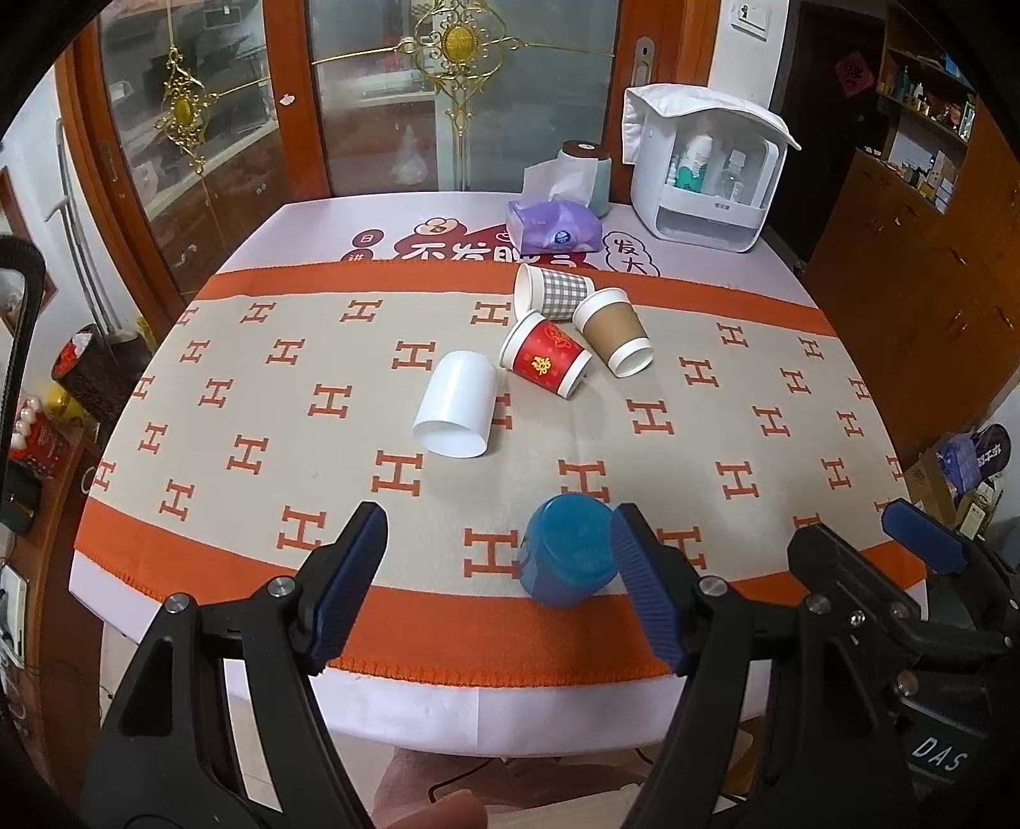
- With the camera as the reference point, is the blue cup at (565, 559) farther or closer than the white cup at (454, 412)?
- closer
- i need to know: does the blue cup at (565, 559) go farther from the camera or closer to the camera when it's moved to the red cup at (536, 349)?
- farther
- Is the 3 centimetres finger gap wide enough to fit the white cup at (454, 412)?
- no
